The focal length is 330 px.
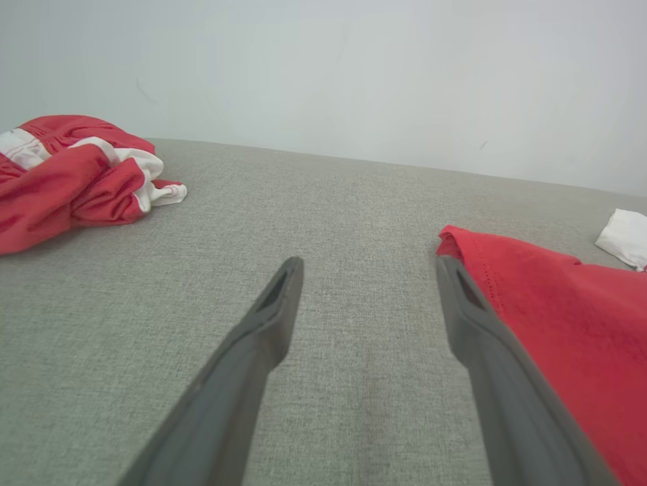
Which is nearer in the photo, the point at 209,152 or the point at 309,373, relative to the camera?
the point at 309,373

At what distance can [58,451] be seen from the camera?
14.3cm

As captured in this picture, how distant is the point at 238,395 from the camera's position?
6.5cm

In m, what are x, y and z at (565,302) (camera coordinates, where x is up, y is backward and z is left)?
(-0.039, -0.190, -0.157)

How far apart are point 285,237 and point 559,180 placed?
0.596 metres

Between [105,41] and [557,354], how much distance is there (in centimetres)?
69.0

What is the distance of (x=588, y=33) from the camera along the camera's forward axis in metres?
0.455

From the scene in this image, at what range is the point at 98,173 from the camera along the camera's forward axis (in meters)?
0.246

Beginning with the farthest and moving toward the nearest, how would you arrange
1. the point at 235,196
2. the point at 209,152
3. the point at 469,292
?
the point at 209,152
the point at 235,196
the point at 469,292

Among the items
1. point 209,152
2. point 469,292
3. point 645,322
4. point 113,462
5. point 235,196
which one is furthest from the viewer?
point 209,152

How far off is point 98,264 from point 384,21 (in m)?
0.488

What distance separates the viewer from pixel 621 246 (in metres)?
0.270

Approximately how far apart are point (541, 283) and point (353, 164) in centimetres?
26.2

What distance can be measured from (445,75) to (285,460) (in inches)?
22.04

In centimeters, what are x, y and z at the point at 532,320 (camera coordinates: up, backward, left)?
(-5.0, -19.0, -13.4)

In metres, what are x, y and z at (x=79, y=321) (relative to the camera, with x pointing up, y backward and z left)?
(-0.044, -0.194, 0.137)

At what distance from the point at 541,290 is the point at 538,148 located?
480 millimetres

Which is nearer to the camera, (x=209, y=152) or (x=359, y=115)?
(x=209, y=152)

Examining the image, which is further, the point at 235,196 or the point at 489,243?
the point at 235,196

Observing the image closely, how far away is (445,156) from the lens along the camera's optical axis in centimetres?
57.6

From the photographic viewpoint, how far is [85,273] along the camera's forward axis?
224 mm

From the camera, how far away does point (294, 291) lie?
9.6cm

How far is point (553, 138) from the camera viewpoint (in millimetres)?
542
